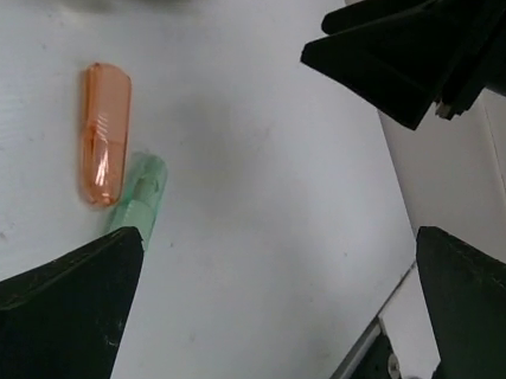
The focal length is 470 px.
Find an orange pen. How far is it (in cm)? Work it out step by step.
Position in the image: (107, 84)
Edges: (102, 206), (108, 64)
Size in pixels = sqrt((108 - 102)^2 + (206 - 64)^2) = 142 px
Real size: about 8.4 cm
Depth = focal length * real size / size in pixels = 470 * 8.4 / 142 = 27.8 cm
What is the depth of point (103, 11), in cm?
29.4
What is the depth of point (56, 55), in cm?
25.9
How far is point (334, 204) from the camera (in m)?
0.501
